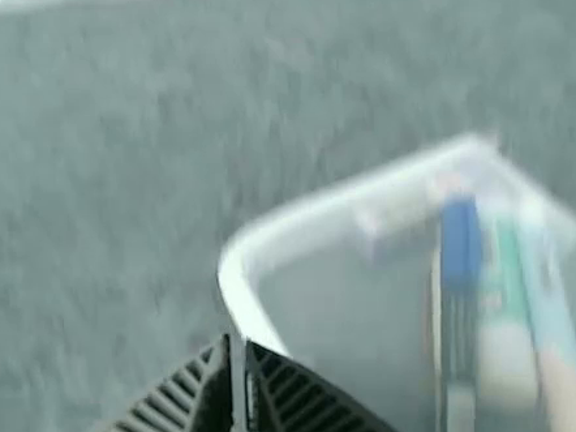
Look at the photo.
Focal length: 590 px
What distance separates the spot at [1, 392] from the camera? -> 198 millimeters
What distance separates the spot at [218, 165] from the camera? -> 273 millimeters
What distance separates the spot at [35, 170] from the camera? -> 286 millimeters
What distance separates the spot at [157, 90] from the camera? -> 322 millimeters
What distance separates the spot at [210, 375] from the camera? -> 111 millimeters
